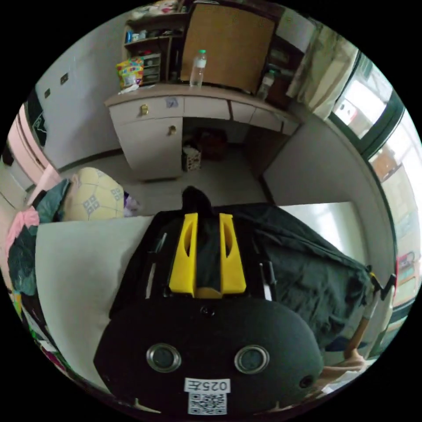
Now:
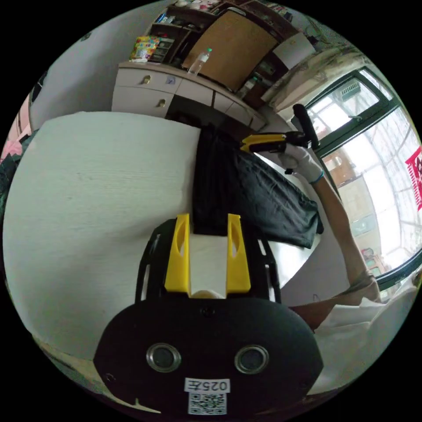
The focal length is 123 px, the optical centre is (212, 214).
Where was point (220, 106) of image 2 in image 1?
[242, 116]
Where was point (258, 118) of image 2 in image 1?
[289, 119]
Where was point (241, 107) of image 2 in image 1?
[266, 112]
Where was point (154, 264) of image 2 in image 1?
on the gripper
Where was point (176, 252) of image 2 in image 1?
moved
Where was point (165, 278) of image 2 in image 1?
on the gripper
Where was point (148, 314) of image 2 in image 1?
on the gripper
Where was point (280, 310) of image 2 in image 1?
on the gripper
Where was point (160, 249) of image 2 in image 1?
on the gripper
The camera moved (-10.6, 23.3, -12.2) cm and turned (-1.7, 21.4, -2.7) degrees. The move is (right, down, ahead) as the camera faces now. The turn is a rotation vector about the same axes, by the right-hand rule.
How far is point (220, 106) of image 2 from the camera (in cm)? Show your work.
Match in image 1: (242, 116)
Lens distortion: too large to triangulate
Estimated depth ~ 83.1 cm
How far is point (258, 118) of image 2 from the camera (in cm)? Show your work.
Match in image 1: (289, 119)
Lens distortion: too large to triangulate
Estimated depth ~ 99.8 cm
